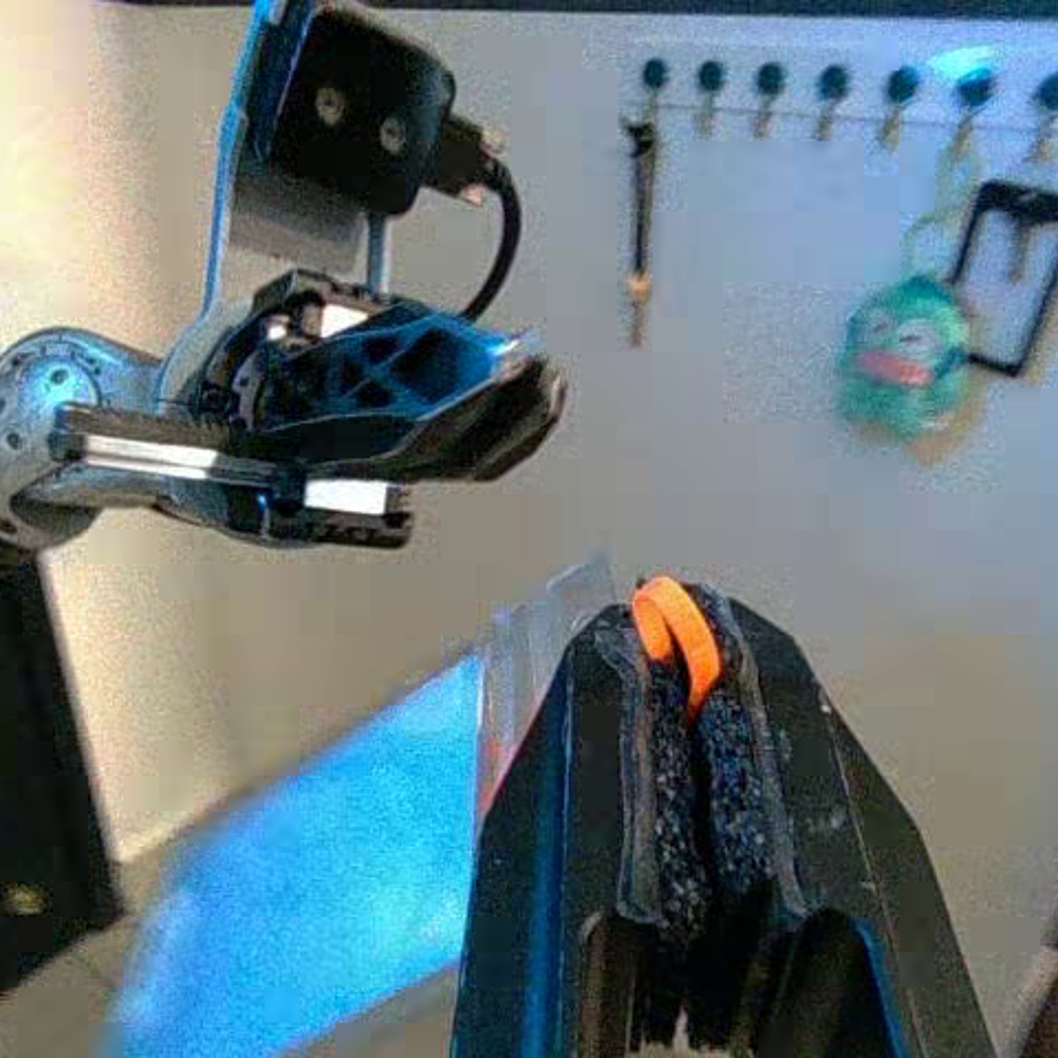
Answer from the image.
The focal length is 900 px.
1. If the goal is to get the teal plush charm at [907, 340] nearer the photo's vertical midline, should I tap its left or right side?
right
2. With the gripper at the image centre, which of its sides is less likely to bump the teal plush charm at [907, 340], left or right?
left
